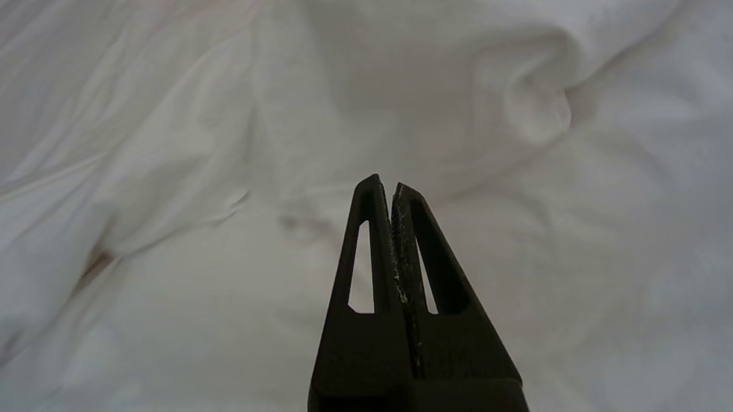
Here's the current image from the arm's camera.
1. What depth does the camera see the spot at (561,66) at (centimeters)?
about 16.9 centimeters
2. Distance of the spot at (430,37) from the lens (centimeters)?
about 19.7 centimeters
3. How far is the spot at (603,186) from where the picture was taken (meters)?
about 0.201 meters
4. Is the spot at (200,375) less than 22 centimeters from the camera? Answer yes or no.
no
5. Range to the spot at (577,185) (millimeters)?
about 204 millimeters
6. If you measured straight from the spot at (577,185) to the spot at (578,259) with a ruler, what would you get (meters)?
about 0.041 meters
